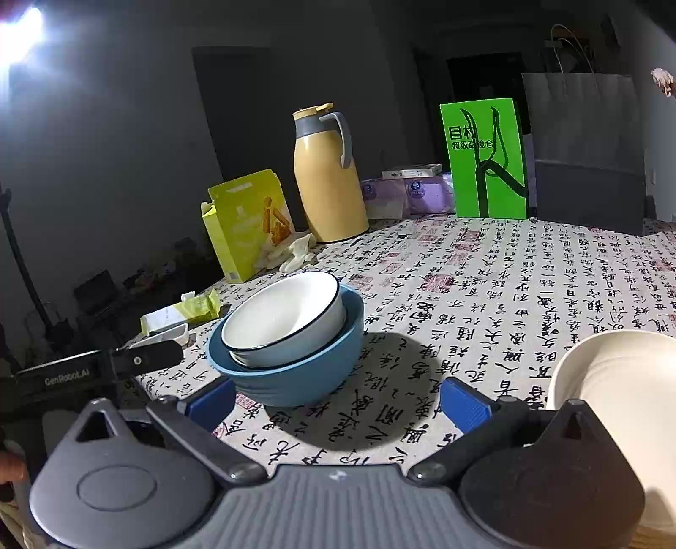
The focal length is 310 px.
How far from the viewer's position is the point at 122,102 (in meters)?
1.726

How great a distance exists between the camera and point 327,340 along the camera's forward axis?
25.3 cm

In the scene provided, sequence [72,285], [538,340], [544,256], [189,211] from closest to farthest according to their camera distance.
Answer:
[538,340] → [544,256] → [72,285] → [189,211]

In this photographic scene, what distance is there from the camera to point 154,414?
7.7 centimetres

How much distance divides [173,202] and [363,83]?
209.5 centimetres

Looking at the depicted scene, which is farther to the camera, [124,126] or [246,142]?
[246,142]

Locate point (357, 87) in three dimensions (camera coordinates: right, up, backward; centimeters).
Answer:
(18.3, 213.0, -253.4)

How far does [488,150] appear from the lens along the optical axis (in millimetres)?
578

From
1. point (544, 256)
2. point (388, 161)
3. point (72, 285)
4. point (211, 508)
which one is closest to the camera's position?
point (211, 508)

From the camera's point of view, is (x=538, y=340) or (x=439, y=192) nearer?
(x=538, y=340)

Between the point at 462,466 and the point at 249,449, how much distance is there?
236 millimetres

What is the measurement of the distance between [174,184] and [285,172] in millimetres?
1319

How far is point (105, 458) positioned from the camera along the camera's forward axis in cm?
5.0

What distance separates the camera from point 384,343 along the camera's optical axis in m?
0.346

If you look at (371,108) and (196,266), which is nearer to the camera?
(196,266)

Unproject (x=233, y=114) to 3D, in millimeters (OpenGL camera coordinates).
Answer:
(-1084, 1970, -2681)

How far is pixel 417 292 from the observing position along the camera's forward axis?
42.8 centimetres

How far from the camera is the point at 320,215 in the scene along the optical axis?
0.701m

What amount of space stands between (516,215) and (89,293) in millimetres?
2453

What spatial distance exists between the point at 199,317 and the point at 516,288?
0.492 metres

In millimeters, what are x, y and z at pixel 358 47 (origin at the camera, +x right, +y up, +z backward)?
(190, 2501, -2280)

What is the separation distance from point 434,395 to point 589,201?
0.570 m

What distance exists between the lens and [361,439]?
0.238 meters
